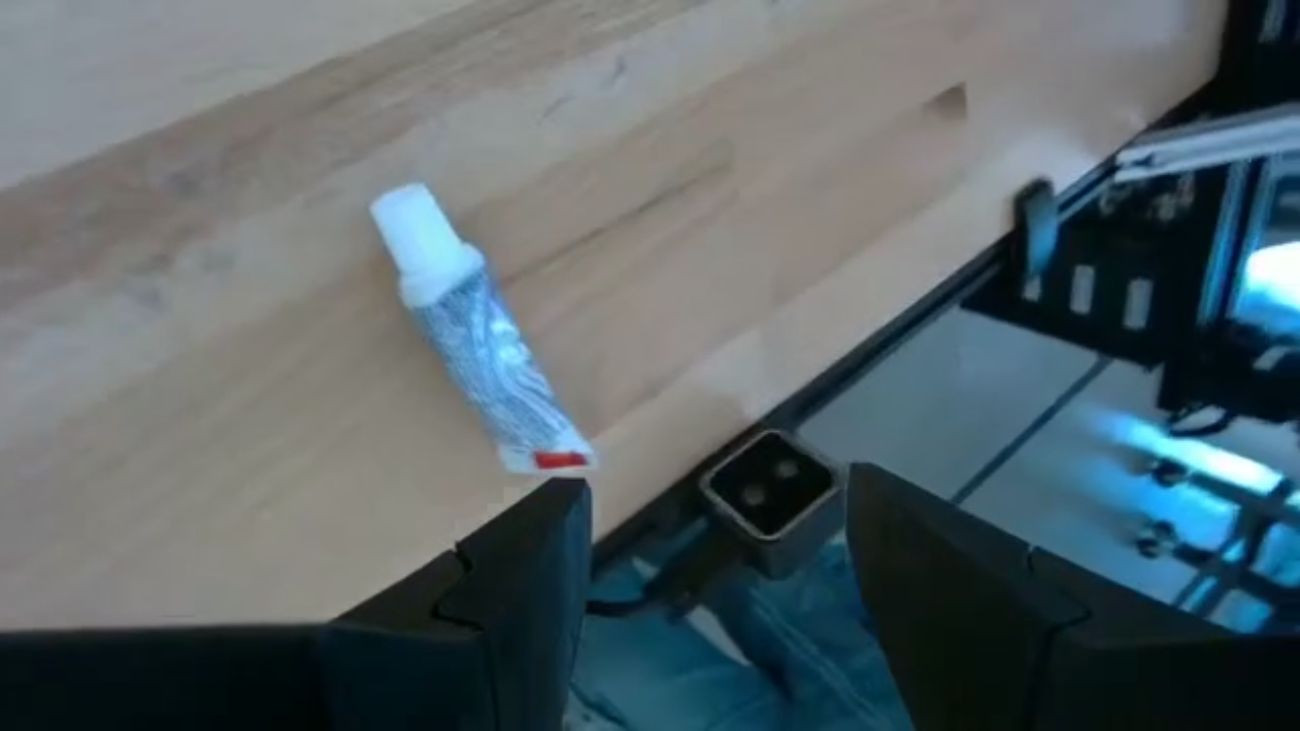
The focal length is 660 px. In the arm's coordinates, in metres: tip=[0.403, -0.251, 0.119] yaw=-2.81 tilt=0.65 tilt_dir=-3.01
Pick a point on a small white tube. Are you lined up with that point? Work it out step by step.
Small white tube: pixel (453, 301)
Spot straight below the gripper: (480, 314)
Offset right in the picture ≈ -0.007 m
Offset up in the picture ≈ 0.005 m
Picture right, in the arm's axes = (cos(yaw), sin(yaw)) = (cos(-2.81), sin(-2.81)) = (-0.946, -0.326)
Picture up, in the arm's axes = (-sin(yaw), cos(yaw)) = (0.326, -0.946)
Move = offset right × picture right + offset up × picture up = -0.007 × (-0.946, -0.326) + 0.005 × (0.326, -0.946) = (0.008, -0.002) m
Target = tip + move = (0.403, -0.251) + (0.008, -0.002) = (0.411, -0.253) m
Distance to move = √(0.008² + (-0.002)²) = 0.008 m
Lined up (within 0.02 m)? 0.008 < 0.02, so yes
